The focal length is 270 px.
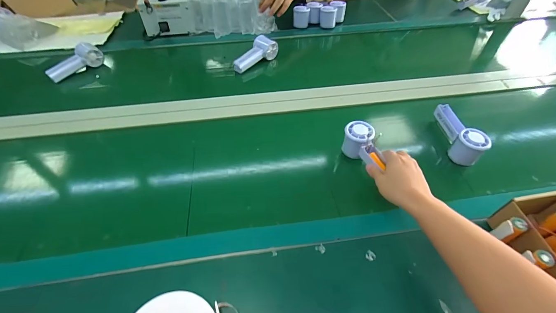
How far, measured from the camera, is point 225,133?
149.0cm

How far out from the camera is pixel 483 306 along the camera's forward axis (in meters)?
0.299

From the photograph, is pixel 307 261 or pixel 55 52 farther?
pixel 55 52

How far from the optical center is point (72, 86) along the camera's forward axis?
33.22 inches

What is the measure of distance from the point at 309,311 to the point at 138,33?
1.106 metres

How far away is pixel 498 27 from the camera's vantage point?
3.467 ft

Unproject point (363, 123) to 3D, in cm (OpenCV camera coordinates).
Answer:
(17.4, -6.6, 54.3)

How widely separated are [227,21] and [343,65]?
26.50 inches

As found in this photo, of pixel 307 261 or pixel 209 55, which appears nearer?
pixel 307 261

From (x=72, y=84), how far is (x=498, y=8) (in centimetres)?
159.6

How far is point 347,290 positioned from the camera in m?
0.429

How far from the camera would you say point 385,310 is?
41.1 cm

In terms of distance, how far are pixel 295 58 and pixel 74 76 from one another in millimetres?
803

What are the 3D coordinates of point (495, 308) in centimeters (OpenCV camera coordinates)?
(23.1, 16.2, 28.6)

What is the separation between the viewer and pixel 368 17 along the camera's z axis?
4.702ft

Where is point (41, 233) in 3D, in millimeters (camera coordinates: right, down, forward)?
(-417, 135, 474)

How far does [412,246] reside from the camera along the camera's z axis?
42.5 cm

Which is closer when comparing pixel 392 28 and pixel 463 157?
pixel 463 157

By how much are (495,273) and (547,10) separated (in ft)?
6.709

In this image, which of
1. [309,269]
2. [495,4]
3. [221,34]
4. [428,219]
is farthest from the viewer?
[495,4]

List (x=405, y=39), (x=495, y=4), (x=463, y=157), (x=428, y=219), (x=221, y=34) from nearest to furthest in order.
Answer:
(x=428, y=219) → (x=463, y=157) → (x=221, y=34) → (x=495, y=4) → (x=405, y=39)

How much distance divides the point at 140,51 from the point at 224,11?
329 millimetres

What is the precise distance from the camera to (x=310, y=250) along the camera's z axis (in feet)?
1.479
